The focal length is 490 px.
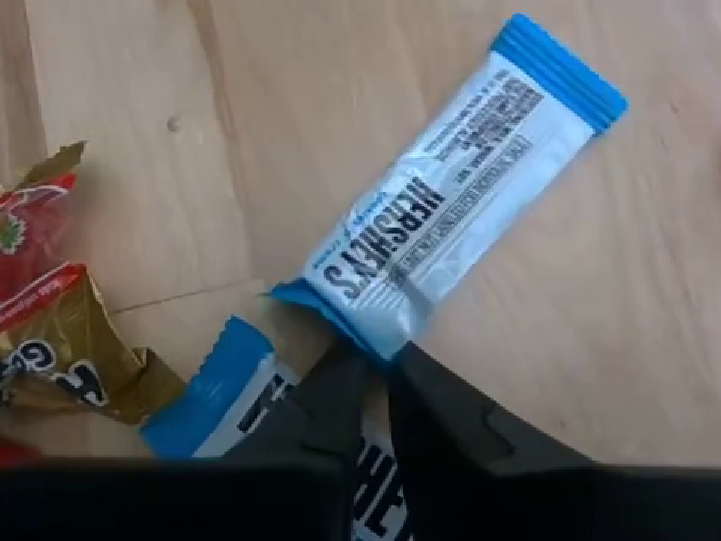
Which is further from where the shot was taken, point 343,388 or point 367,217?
point 367,217

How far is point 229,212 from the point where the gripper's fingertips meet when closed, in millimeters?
49

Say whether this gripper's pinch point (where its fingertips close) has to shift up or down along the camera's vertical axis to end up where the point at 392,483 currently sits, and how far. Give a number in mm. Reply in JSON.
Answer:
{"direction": "down", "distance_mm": 26}

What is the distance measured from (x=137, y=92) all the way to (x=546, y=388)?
0.120 metres

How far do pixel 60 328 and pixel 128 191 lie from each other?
0.037m

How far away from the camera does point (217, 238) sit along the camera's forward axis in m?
0.113

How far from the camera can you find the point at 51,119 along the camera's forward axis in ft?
0.382

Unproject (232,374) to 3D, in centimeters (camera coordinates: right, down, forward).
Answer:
(-2.8, 2.3, 10.3)

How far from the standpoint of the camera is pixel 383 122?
11.8 centimetres

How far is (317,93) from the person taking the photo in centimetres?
11.8

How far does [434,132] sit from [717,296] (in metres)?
0.074

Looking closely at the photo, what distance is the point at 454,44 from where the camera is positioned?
0.121 m

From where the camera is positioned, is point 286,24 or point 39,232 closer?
point 39,232

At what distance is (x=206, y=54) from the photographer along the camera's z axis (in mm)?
119

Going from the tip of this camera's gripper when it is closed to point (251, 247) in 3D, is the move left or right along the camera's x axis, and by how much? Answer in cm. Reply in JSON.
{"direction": "left", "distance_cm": 3.0}

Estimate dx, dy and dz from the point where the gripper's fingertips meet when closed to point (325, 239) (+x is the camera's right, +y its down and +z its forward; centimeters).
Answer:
(-1.3, -2.6, 0.4)

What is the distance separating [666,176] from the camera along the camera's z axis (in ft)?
0.383

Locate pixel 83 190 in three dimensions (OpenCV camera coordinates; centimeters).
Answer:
(-6.7, -2.0, 11.4)

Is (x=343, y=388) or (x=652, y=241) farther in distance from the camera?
(x=652, y=241)

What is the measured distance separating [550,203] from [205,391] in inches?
3.50

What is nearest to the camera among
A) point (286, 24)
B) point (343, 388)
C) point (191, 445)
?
point (343, 388)

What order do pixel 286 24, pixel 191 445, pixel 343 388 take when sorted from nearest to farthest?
pixel 343 388, pixel 191 445, pixel 286 24

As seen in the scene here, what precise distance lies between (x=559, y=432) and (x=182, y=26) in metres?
0.132

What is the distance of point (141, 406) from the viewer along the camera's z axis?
0.099 metres

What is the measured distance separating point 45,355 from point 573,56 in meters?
0.133

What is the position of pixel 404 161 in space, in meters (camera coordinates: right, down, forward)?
(0.010, -0.024, 0.109)

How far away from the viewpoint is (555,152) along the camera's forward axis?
110 mm
